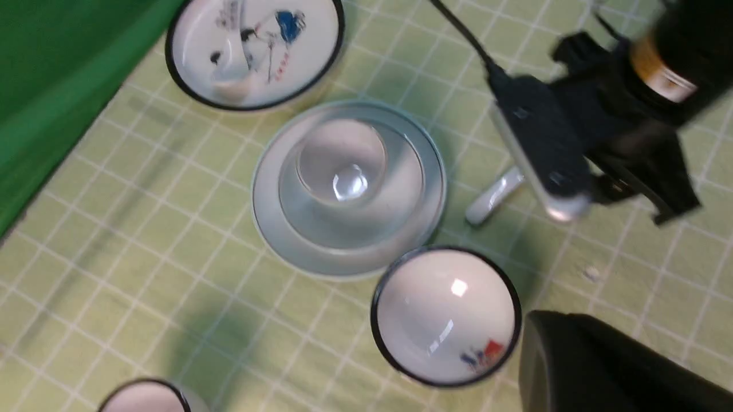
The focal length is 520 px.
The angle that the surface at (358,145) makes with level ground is 60°.
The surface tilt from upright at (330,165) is 41°.
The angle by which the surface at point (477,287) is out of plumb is 45°.
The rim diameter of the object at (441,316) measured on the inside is 97 millimetres.
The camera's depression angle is 70°.
